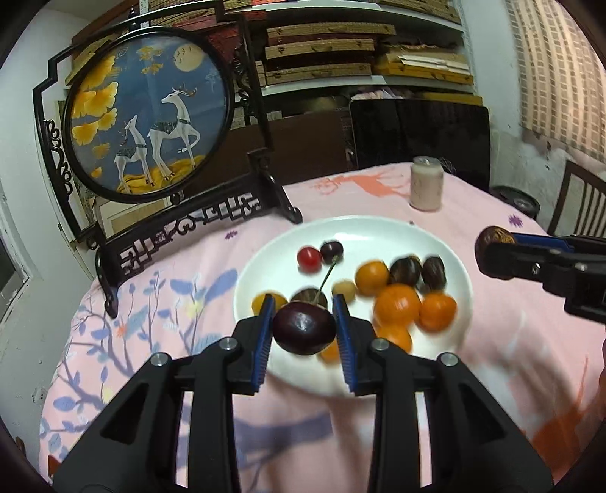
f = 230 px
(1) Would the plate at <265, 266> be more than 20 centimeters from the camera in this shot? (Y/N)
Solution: Y.
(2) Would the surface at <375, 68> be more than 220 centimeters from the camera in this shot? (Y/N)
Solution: N.
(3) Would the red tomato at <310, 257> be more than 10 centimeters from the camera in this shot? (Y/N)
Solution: Y.
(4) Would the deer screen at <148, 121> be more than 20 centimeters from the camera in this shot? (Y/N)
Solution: Y.
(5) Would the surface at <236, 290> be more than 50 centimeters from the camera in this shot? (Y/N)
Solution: N.
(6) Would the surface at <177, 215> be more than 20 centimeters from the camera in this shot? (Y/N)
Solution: Y.
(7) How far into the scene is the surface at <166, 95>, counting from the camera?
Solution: ~27.1 centimeters.
